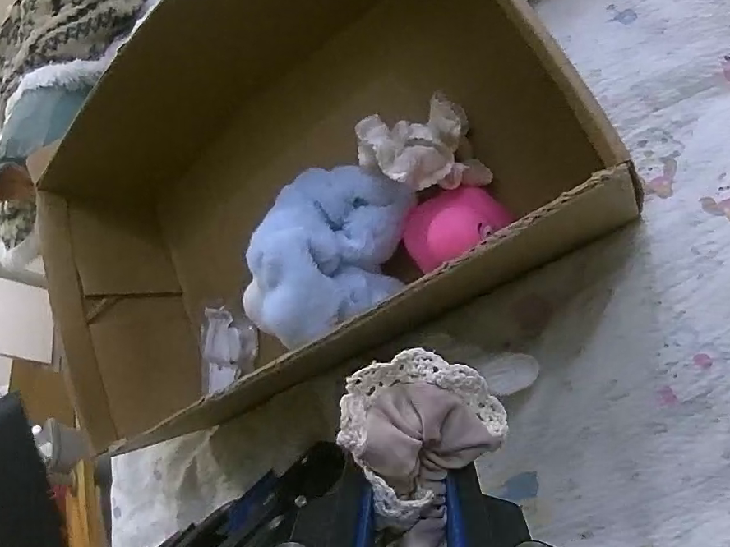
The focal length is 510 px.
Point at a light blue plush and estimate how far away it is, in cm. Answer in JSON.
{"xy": [316, 254], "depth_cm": 20.2}
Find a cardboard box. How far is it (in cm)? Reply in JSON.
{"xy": [343, 2], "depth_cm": 22.9}
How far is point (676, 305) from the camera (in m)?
0.152
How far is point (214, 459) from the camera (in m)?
0.285
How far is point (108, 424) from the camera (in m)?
0.245
